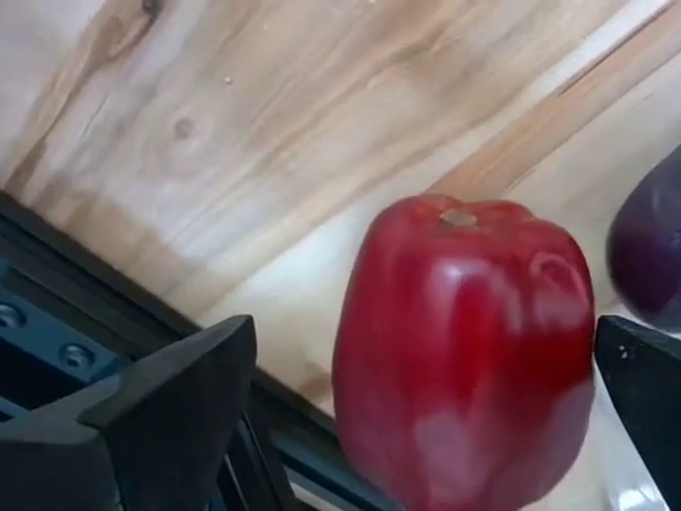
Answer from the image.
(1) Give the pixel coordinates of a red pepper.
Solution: [464, 341]
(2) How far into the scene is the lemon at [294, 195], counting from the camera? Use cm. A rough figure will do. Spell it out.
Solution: not in the image
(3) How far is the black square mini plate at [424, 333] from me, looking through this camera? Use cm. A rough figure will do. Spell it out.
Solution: black square mini plate not visible
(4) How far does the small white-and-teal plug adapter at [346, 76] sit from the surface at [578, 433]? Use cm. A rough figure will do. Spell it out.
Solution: no small white-and-teal plug adapter in this image
